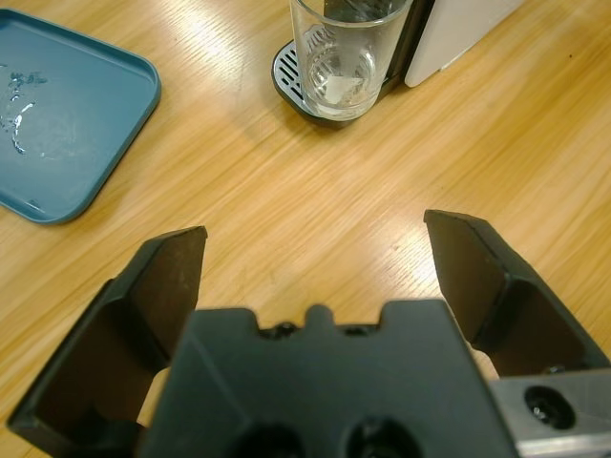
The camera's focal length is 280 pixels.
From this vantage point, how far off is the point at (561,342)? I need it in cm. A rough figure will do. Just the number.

6

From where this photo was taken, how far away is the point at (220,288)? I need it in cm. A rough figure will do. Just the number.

23

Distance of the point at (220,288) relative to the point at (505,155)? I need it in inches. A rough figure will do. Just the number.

11

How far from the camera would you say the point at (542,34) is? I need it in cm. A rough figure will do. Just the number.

28

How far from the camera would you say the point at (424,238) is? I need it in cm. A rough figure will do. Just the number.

24

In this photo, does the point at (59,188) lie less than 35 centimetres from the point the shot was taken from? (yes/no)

yes

